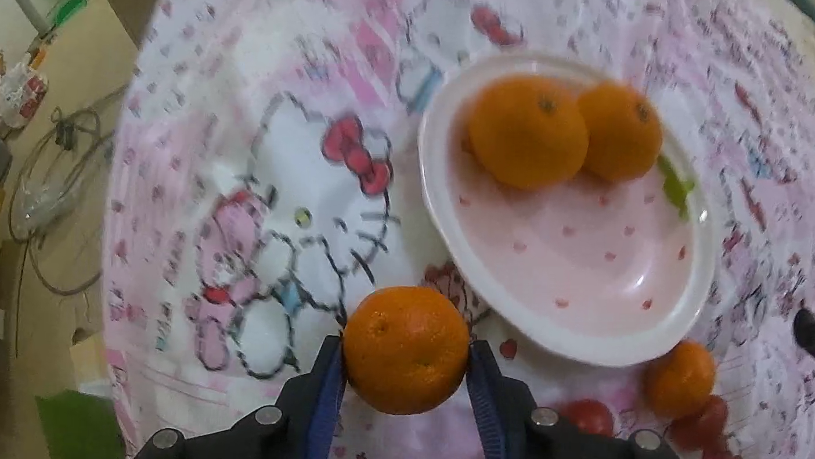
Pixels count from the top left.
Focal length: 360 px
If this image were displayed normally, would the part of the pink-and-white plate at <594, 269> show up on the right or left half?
right
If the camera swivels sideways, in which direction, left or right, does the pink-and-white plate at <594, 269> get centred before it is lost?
right
